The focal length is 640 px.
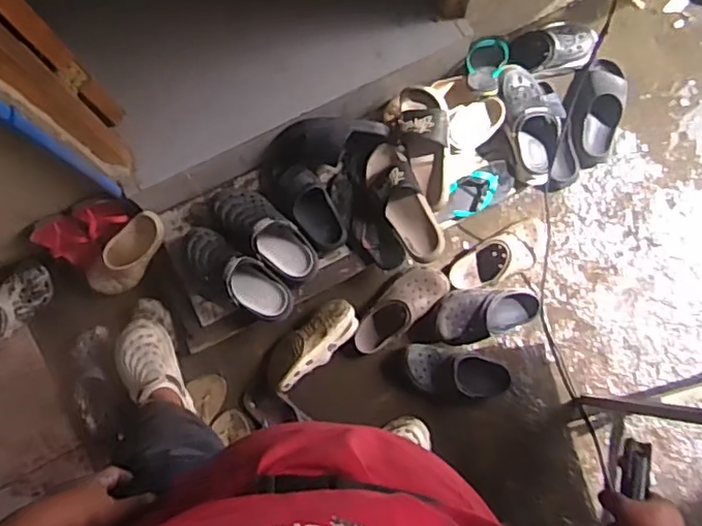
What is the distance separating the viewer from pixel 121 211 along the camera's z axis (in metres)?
1.435

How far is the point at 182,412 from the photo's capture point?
933 millimetres

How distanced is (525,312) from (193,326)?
0.797 m

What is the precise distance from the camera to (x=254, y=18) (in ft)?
5.296

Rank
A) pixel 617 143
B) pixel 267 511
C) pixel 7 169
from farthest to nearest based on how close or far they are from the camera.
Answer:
1. pixel 617 143
2. pixel 7 169
3. pixel 267 511

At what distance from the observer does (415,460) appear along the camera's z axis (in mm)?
501

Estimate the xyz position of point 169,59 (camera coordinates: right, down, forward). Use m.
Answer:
(-0.465, -0.520, 1.630)

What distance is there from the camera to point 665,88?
1.701m

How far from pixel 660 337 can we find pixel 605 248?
263 millimetres

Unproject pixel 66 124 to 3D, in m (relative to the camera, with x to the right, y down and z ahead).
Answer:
(-0.505, -0.246, 1.134)

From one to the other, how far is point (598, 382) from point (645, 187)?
51.5 centimetres

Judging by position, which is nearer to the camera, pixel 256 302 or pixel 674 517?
pixel 674 517

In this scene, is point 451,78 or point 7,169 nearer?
point 7,169

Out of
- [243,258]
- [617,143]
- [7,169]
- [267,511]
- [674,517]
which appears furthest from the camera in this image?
[617,143]

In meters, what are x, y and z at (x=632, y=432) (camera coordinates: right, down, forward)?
(0.708, 0.427, 1.611)

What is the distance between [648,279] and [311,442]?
140.7 centimetres

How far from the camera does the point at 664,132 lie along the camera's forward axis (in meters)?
1.665

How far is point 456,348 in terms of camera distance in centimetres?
155.4

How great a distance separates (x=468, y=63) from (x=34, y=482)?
1.401 m

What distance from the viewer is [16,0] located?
0.981 metres

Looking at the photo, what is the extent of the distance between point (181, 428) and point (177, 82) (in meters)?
1.053

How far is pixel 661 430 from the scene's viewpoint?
1605mm
